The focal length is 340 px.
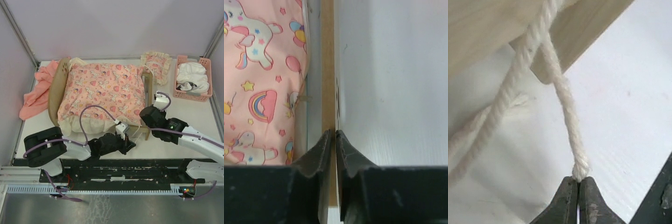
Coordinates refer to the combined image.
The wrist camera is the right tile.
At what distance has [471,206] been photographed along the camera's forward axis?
6.97 inches

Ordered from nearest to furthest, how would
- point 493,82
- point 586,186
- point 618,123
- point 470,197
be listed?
point 586,186 → point 470,197 → point 493,82 → point 618,123

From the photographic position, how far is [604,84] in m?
0.24

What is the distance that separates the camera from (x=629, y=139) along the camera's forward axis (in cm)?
23.3

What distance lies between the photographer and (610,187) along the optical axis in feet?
0.70

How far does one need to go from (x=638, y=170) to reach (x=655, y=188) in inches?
1.14

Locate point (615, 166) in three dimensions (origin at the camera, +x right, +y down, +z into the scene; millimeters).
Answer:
(37, 36, 222)

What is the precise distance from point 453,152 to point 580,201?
94mm

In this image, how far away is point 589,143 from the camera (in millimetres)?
219

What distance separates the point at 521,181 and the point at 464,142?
0.04 m

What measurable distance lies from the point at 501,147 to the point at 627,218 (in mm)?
91

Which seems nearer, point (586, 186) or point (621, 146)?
point (586, 186)

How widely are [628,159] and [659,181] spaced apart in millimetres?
39

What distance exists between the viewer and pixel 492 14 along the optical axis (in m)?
0.10

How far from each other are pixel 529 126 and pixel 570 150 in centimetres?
2.9

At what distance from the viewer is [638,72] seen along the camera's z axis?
10.14 inches

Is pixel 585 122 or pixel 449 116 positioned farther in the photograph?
pixel 585 122

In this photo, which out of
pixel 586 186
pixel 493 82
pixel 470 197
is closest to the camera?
pixel 586 186

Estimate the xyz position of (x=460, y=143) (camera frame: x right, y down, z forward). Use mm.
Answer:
(-53, 17, 184)

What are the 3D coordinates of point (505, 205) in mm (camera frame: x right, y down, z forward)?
(-29, 51, 184)

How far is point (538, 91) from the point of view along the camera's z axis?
8.50 inches

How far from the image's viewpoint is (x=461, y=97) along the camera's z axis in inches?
7.66

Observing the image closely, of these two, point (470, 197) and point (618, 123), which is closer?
point (470, 197)
